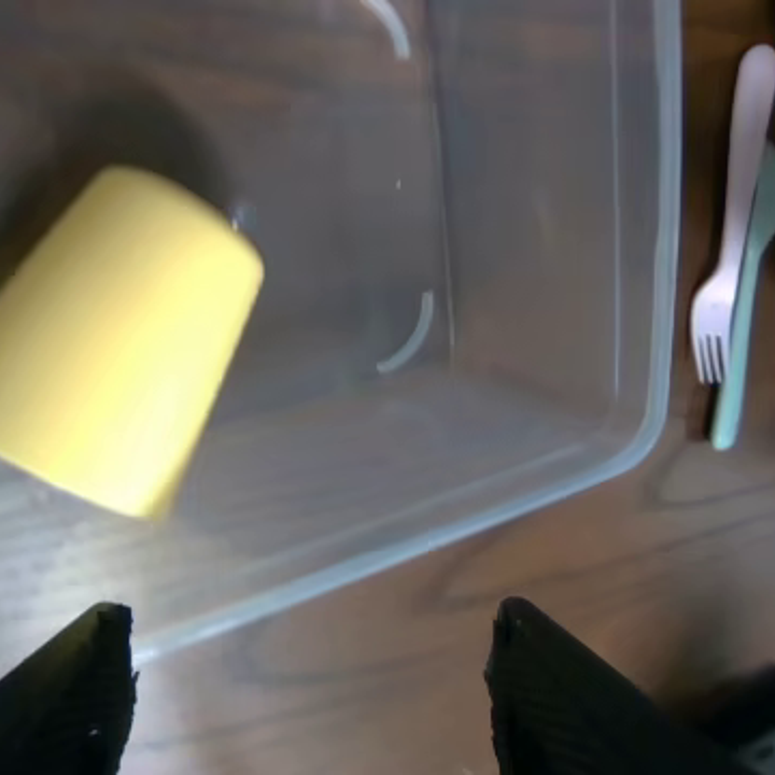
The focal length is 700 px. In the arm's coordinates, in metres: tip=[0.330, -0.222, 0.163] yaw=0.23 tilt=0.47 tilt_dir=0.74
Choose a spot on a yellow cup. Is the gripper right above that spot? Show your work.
Yellow cup: at (78, 379)
Spot straight below the gripper: (142, 435)
Gap right in the image ≈ -0.015 m
Gap up in the image ≈ 0.016 m
Image right, in the arm's axes = (cos(yaw), sin(yaw)) = (cos(0.23), sin(0.23)) = (0.974, 0.228)
Image up, in the arm's axes = (-sin(yaw), cos(yaw)) = (-0.228, 0.974)
Move = gap right × image right + gap up × image up = -0.015 × (0.974, 0.228) + 0.016 × (-0.228, 0.974) = (-0.018, 0.012) m
Target = tip + move = (0.330, -0.222) + (-0.018, 0.012) = (0.312, -0.210) m
Length of the move = √((-0.018)² + 0.012²) = 0.022 m
Lined up (within 0.02 m)? 0.022 ≥ 0.02, so no
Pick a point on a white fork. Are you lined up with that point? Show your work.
White fork: at (756, 78)
Spot straight below the gripper: (142, 435)
Gap right in the image ≈ 0.308 m
Gap up in the image ≈ 0.124 m
Image right, in the arm's axes = (cos(yaw), sin(yaw)) = (cos(0.23), sin(0.23)) = (0.974, 0.228)
Image up, in the arm's axes = (-sin(yaw), cos(yaw)) = (-0.228, 0.974)
Move = gap right × image right + gap up × image up = 0.308 × (0.974, 0.228) + 0.124 × (-0.228, 0.974) = (0.272, 0.191) m
Target = tip + move = (0.330, -0.222) + (0.272, 0.191) = (0.602, -0.031) m
Length of the move = √(0.272² + 0.191²) = 0.332 m
Lined up (within 0.02 m)? 0.332 ≥ 0.02, so no
